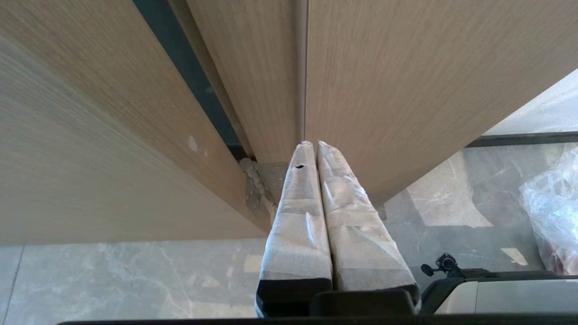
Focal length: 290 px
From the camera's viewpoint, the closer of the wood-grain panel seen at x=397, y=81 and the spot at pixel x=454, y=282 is the wood-grain panel seen at x=397, y=81.
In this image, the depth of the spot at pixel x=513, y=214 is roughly 69.0 centimetres.
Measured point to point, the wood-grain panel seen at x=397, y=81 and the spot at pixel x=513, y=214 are 68.5 centimetres apart.
